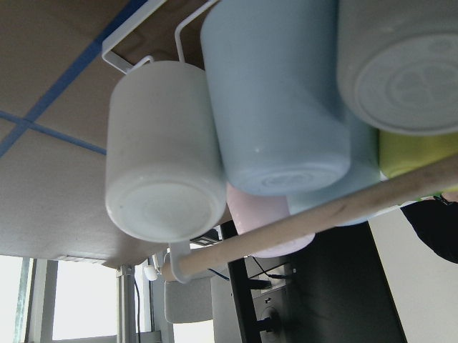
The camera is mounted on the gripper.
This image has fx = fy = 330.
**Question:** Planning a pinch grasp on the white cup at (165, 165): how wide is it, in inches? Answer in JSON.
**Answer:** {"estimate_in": 2.1}

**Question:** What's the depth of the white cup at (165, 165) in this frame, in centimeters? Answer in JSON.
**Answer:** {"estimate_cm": 14.1}

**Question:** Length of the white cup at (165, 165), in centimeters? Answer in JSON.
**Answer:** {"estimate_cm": 9.5}

